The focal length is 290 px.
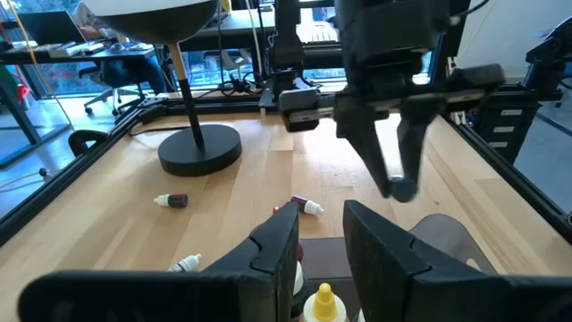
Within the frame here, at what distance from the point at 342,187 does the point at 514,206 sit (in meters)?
0.241

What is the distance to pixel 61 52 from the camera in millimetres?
1812

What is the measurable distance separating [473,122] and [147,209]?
754 mm

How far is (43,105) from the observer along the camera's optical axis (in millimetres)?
3539

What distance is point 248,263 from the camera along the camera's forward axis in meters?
0.061

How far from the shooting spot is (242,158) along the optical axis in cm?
55.2

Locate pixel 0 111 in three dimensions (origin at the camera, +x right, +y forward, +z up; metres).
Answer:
(-3.041, 3.032, 0.556)

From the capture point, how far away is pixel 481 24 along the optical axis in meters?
2.945

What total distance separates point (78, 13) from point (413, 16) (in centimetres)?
257.6

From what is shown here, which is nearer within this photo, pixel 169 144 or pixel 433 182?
pixel 433 182

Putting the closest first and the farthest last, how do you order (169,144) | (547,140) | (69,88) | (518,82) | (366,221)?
(366,221)
(169,144)
(518,82)
(547,140)
(69,88)

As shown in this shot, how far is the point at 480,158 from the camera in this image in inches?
20.12

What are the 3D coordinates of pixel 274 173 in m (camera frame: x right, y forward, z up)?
(-0.023, 0.505, -0.016)

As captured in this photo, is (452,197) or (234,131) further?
(234,131)

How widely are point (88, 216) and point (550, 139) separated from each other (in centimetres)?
307.3

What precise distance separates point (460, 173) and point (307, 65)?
66.2cm

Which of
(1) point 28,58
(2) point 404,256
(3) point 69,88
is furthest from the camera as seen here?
(3) point 69,88

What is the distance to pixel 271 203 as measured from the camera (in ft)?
1.438

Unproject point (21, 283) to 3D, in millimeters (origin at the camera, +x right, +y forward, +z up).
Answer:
(-316, 340, -141)

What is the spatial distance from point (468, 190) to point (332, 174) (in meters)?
0.208

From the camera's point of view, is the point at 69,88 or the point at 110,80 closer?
the point at 110,80

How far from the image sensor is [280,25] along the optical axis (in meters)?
0.582

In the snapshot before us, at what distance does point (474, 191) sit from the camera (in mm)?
434
